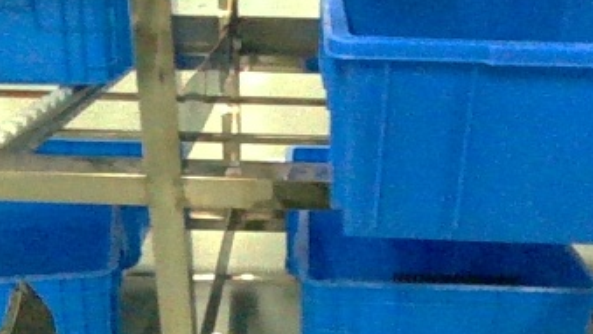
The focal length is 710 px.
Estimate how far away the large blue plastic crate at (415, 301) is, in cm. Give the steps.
True size: about 41.0 cm
Opposite edges: (301, 293), (589, 315)
Apparent size = sqrt((589 - 301)^2 + (315 - 293)^2) = 289 px
Depth = focal length * true size / apparent size = 710 * 41.0 / 289 = 100.7 cm
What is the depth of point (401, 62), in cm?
53.0
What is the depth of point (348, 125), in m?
0.558
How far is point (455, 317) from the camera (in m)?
1.007
